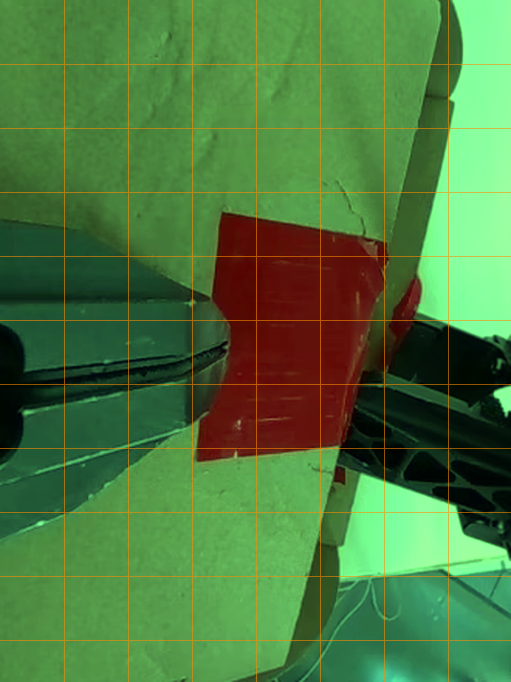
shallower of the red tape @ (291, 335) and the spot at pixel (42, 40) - The spot at pixel (42, 40)
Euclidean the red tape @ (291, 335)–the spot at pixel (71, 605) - 6 centimeters
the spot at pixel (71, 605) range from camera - 11 centimeters
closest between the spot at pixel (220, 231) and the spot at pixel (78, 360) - The spot at pixel (78, 360)
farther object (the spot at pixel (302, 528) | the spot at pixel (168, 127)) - The spot at pixel (302, 528)
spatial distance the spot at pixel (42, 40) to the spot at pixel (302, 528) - 11 centimeters
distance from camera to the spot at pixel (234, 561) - 13 centimeters
